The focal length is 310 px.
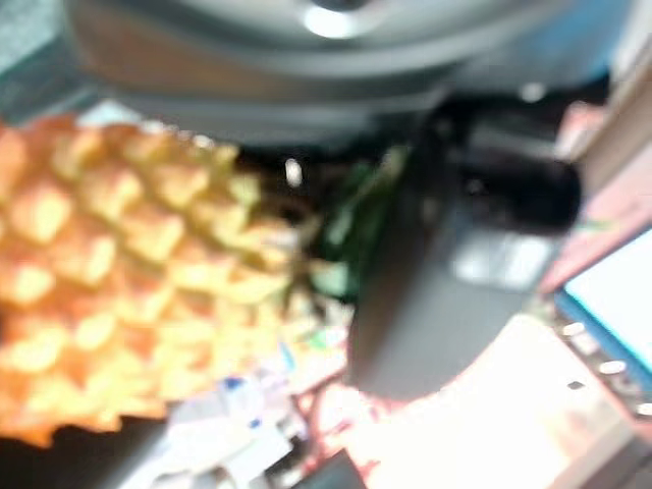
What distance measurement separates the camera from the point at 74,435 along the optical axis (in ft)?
0.455

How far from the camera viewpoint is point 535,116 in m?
0.051

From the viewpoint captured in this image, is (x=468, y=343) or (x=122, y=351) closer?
(x=468, y=343)

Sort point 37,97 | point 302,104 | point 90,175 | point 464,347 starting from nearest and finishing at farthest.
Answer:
1. point 302,104
2. point 464,347
3. point 90,175
4. point 37,97

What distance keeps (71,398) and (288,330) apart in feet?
0.246

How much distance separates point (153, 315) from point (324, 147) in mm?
75

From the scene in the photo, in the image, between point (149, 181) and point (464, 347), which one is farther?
point (149, 181)

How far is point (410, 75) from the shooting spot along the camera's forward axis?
0.154 feet

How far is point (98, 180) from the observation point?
92 mm

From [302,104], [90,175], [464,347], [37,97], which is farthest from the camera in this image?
[37,97]

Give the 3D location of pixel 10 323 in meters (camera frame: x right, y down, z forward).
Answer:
(-0.099, 0.020, 0.092)

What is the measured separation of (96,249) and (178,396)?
0.232 ft

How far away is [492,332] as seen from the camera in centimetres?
6.7

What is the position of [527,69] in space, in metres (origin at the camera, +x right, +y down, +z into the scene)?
(0.028, -0.028, 0.047)

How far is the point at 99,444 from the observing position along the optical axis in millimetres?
141

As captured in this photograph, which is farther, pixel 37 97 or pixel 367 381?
pixel 37 97

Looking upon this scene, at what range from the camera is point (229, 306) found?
10.7 cm

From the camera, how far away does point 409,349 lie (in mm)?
74

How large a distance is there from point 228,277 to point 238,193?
0.028 m

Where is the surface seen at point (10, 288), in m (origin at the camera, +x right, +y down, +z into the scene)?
(-0.097, 0.009, 0.089)

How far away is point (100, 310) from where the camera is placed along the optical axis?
9.4cm

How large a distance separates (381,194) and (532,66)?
0.048 m
